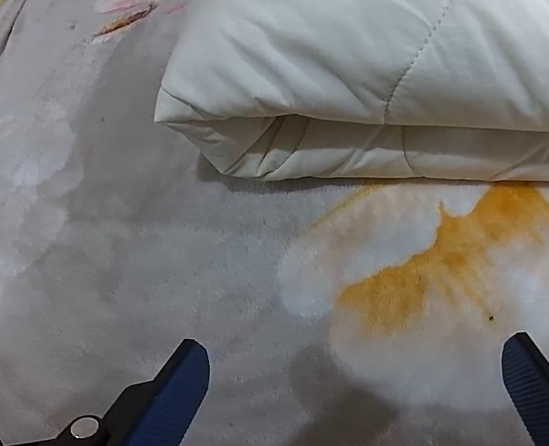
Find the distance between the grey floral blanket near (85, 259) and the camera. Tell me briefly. About 18.5 centimetres from the camera.
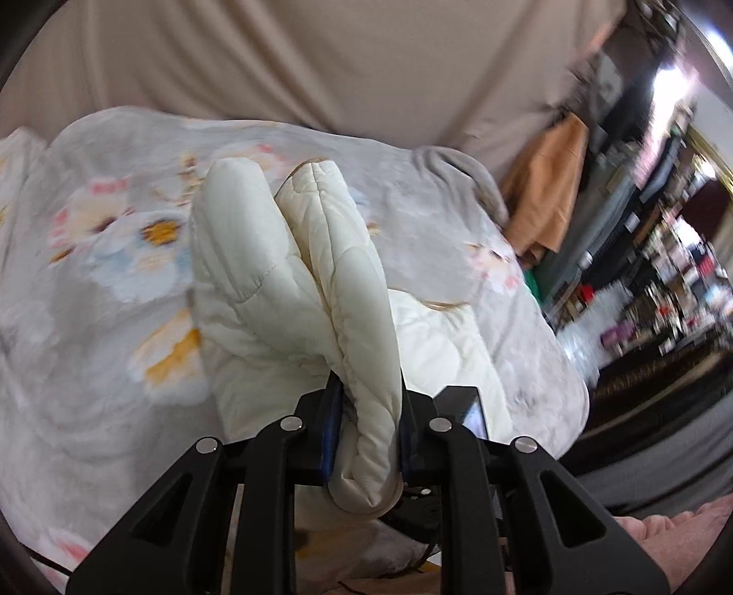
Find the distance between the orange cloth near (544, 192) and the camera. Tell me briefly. About 69.8 centimetres from the camera.
